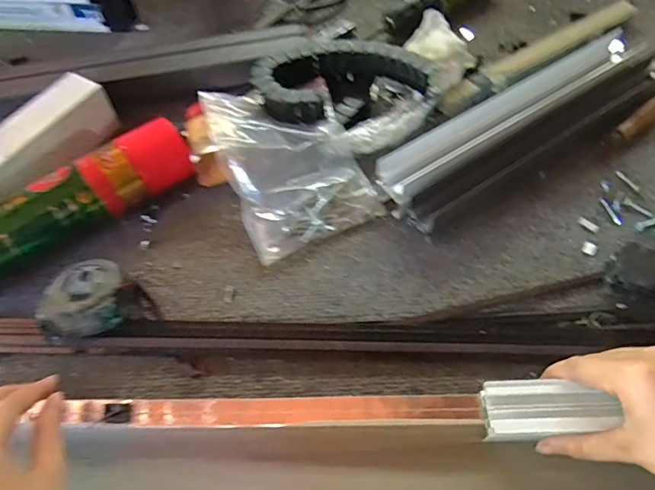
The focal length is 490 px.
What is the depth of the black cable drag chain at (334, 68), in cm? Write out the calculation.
Edge pixels: (258, 92), (426, 59)
Actual span ≈ 19.3 cm
Span in the image = √((426 - 258)² + (92 - 59)²) = 171 px
Distance from the camera = focal length × actual span / span in the image = 490 × 19.3 / 171 = 55.3 cm
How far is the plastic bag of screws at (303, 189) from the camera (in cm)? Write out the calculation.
Edge pixels: (198, 91), (275, 262)
Actual span ≈ 19.5 cm
Span in the image = √((275 - 198)² + (262 - 91)²) = 188 px
Distance from the camera = focal length × actual span / span in the image = 490 × 19.5 / 188 = 50.8 cm
